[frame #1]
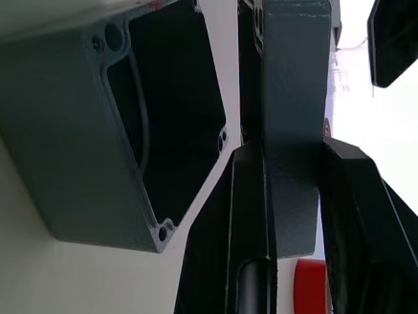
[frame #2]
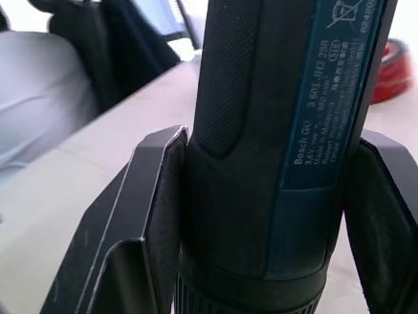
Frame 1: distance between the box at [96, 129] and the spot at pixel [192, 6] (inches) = 3
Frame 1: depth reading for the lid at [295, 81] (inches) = 3
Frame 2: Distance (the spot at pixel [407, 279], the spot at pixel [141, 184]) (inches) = 2
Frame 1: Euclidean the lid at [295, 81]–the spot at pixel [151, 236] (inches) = 2
